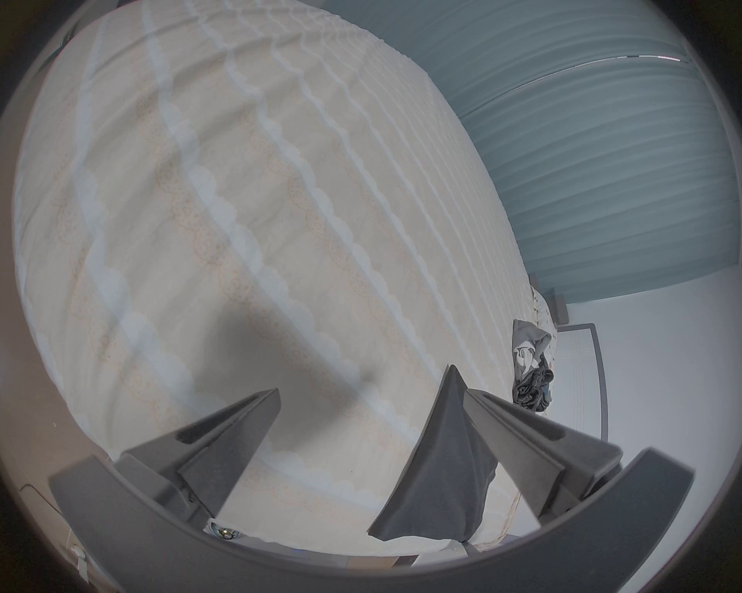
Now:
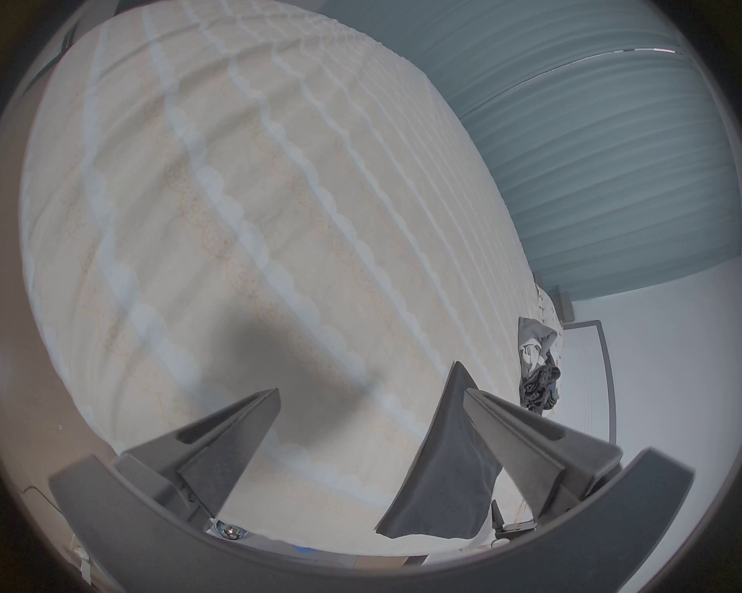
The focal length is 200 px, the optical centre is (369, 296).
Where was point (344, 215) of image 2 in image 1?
[340, 218]
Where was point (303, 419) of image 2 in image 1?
[296, 426]
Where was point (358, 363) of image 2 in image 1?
[353, 370]
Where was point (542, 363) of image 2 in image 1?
[535, 365]
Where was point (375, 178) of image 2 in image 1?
[373, 179]
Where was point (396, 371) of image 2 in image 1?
[391, 376]
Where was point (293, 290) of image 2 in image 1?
[287, 296]
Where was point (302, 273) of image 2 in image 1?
[297, 279]
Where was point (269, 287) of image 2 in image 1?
[262, 293]
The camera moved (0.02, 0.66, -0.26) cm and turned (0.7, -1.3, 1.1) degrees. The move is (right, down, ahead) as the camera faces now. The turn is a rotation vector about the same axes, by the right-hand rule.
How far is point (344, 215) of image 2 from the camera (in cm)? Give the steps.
In image 1: (340, 218)
Lens distortion: small
With the camera's turn undone = (340, 218) rotated by (-0.7, 1.3, -1.1) degrees = (343, 222)
Disparity in y = 222 - 215 = 7 px, too small to triangulate
Depth ~ 16.9 cm
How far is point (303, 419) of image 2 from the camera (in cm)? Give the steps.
In image 1: (296, 426)
Lens distortion: too large to triangulate
Depth ~ 11.3 cm
